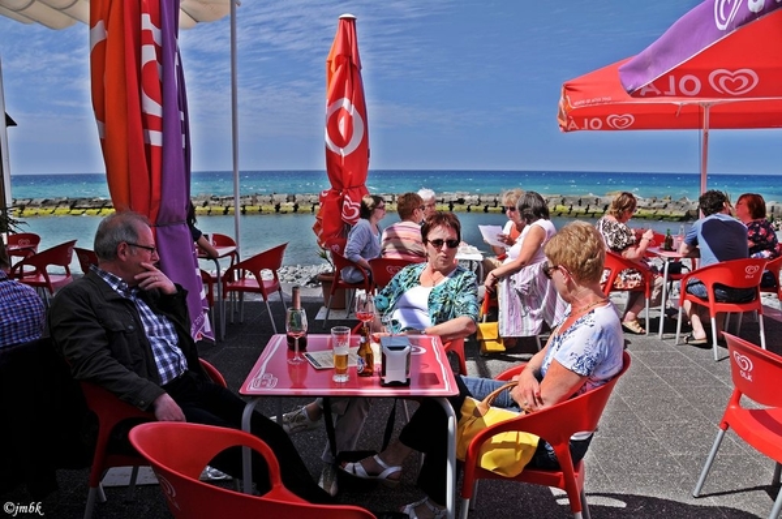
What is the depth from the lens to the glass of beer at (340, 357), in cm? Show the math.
Opposite edges: (340, 325), (340, 382)
True span across the view: about 20.5 cm
Span in the image = 382 - 325 = 57 px
Focal length: about 590 px
Distance from the camera = focal length * true span / span in the image = 590 * 20.5 / 57 = 212.2 cm
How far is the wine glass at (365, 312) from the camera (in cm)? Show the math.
Opposite edges: (364, 290), (364, 330)
True span across the view: about 16.8 cm
Span in the image = 330 - 290 = 40 px
Distance from the camera = focal length * true span / span in the image = 590 * 16.8 / 40 = 247.8 cm
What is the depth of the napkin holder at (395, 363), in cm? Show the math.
Opposite edges: (395, 335), (395, 385)
True span across the view: about 17.3 cm
Span in the image = 385 - 335 = 50 px
Distance from the camera = focal length * true span / span in the image = 590 * 17.3 / 50 = 204.1 cm
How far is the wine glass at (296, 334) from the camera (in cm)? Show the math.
Opposite edges: (296, 308), (296, 363)
True span across the view: about 22.5 cm
Span in the image = 363 - 308 = 55 px
Distance from the camera = focal length * true span / span in the image = 590 * 22.5 / 55 = 241.4 cm
